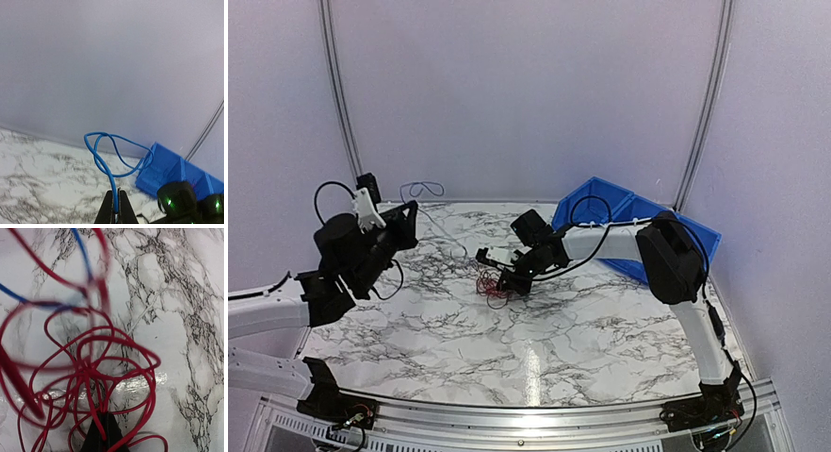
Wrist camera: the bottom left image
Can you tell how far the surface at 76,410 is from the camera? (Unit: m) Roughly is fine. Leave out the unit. 0.10
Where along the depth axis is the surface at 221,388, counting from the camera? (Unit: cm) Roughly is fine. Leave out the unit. 11
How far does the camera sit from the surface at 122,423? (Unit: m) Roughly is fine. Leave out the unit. 0.10
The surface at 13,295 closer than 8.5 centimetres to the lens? no
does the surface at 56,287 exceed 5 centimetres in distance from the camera yes
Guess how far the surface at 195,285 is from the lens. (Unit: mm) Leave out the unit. 124
